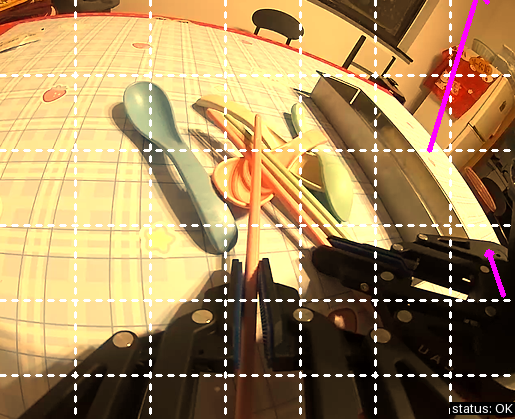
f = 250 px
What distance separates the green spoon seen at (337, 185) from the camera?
6.8 inches.
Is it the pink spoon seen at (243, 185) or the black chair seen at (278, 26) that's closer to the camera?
The pink spoon.
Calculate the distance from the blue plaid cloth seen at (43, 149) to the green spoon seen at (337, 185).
8.3 inches.
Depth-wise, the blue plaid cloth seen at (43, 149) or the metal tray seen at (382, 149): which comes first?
The blue plaid cloth.
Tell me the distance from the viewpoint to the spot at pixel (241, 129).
6.9 inches.
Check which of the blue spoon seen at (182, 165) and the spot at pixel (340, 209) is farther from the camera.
The spot at pixel (340, 209).
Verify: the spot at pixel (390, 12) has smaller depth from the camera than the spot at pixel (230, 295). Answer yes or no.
No.
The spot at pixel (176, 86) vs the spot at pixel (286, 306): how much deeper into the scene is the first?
5.3 inches.
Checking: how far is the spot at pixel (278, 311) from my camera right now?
3.2 inches.
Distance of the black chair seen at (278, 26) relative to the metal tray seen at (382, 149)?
40.4 inches.
